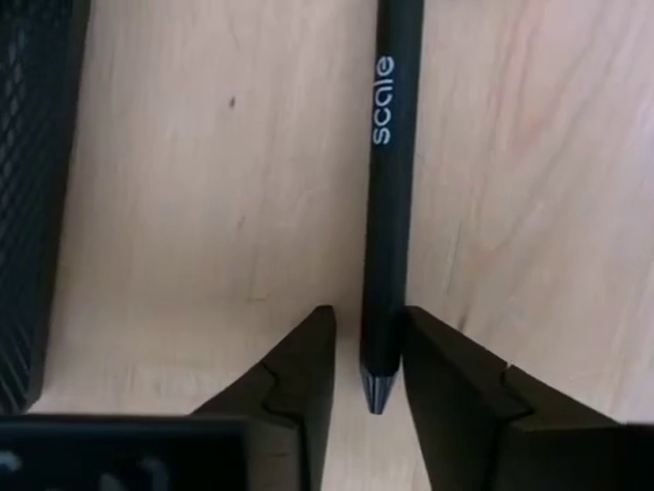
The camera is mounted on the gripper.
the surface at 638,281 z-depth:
0.100 m
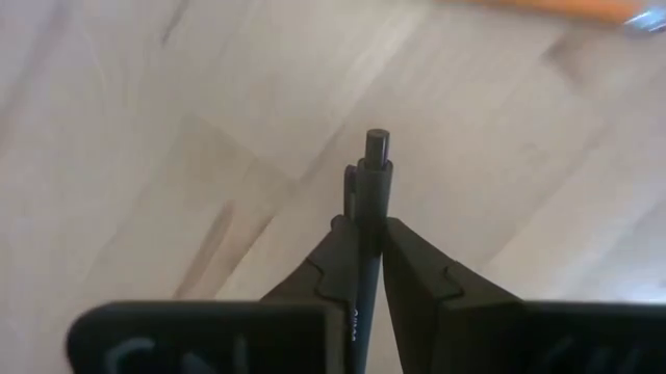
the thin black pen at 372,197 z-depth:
0.093 m
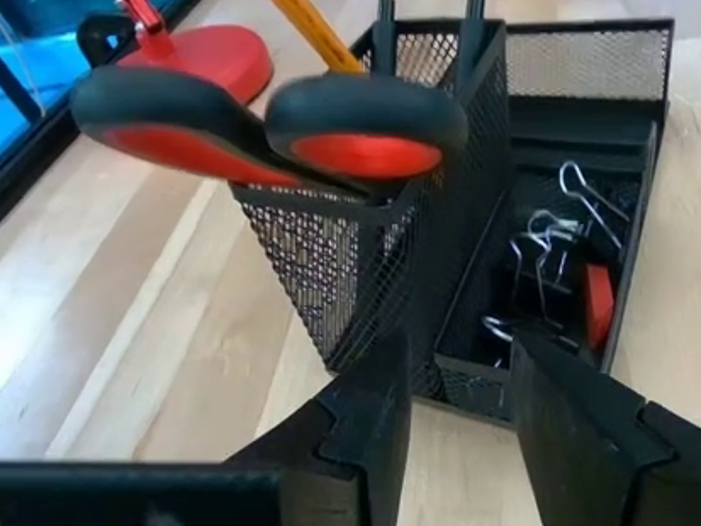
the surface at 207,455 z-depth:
0.213 m
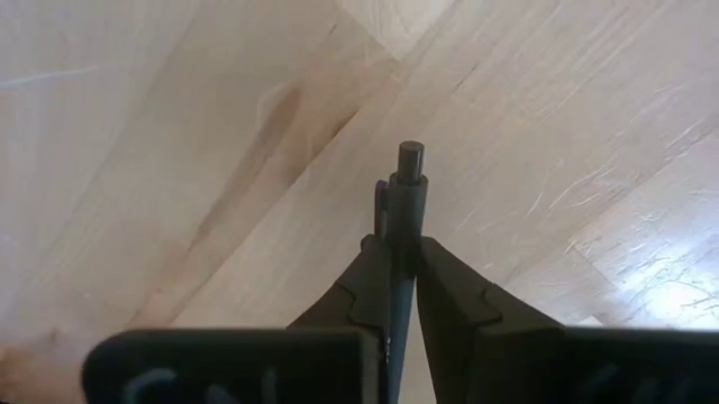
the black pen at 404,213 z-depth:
0.094 m
